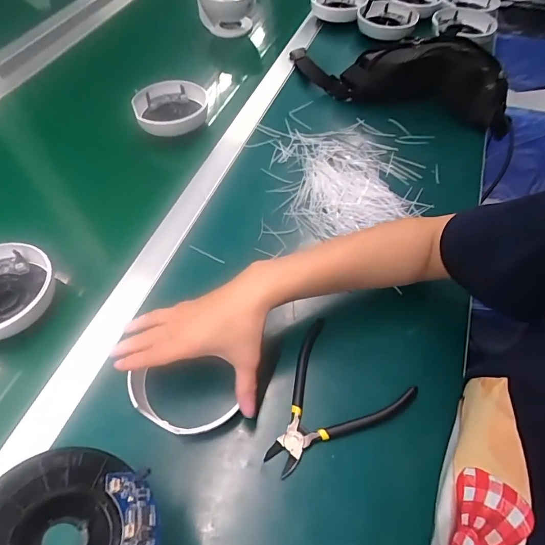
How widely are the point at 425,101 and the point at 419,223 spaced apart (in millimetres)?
359

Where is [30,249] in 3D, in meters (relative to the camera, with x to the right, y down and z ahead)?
(-0.281, -0.027, 0.456)

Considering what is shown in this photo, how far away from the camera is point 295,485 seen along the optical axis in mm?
342

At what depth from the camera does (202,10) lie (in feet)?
2.54

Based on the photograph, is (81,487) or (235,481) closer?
(81,487)

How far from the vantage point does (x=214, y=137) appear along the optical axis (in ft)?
3.07

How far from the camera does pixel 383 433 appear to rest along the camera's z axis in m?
0.37

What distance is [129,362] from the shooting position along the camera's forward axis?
34.8cm

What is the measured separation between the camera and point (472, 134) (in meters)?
0.62

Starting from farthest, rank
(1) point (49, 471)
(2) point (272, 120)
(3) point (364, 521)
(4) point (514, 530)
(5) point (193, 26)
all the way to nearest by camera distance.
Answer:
(5) point (193, 26) > (2) point (272, 120) > (3) point (364, 521) > (1) point (49, 471) > (4) point (514, 530)

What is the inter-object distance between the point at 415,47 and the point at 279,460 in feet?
1.99

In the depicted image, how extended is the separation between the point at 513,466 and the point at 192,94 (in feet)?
2.08

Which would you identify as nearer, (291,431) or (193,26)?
(291,431)

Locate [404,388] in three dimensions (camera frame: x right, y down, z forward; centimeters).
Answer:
(12.9, 11.4, 38.5)

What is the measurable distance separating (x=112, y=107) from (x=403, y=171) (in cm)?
62.6

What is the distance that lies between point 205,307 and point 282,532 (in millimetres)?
200

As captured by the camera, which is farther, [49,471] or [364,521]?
[364,521]

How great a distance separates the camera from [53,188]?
35.13 inches

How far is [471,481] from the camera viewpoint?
262 millimetres

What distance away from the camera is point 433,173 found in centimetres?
57.2

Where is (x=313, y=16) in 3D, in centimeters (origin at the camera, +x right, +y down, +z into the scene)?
(8.3, -52.2, 79.9)

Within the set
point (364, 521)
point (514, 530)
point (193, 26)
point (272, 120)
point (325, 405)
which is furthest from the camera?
point (193, 26)

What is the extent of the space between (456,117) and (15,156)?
2.762ft
